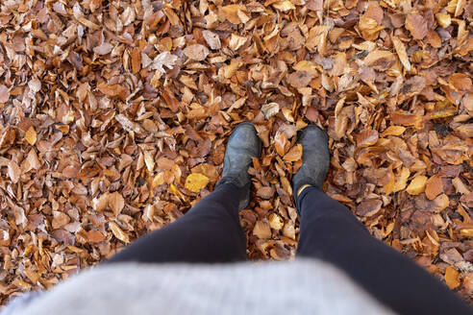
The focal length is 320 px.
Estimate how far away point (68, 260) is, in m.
1.097
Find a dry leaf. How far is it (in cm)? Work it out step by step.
Position in the image: (401, 53)
Edge pixels: (394, 36), (410, 70)
Apparent span = √((410 − 394)² + (70 − 36)²) = 38 px
Physical span ≈ 10.9 cm
Distance from the camera = focal length × physical span / apparent span = 320 × 10.9 / 38 = 91.8 cm
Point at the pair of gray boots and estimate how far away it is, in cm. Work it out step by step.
Position in the image: (253, 148)
Edge pixels: (224, 161), (329, 156)
Apparent span = √((329 − 224)² + (161 − 156)²) = 105 px
Physical span ≈ 32.8 cm
Distance from the camera = focal length × physical span / apparent span = 320 × 32.8 / 105 = 100.0 cm
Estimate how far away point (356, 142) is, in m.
0.997
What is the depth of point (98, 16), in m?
1.062
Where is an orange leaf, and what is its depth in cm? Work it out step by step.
Position in the image: (416, 25)
Edge pixels: (411, 12), (421, 38)
Apparent span = √((421 − 411)² + (38 − 12)²) = 28 px
Physical span ≈ 8.4 cm
Distance from the camera = focal length × physical span / apparent span = 320 × 8.4 / 28 = 96.0 cm
